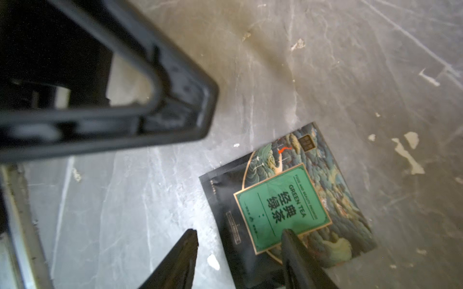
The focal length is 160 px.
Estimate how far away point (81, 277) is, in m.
0.135
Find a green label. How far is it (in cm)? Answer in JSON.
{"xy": [280, 204], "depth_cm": 11.2}
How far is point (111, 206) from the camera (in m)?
0.140
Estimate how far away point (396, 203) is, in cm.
9.9
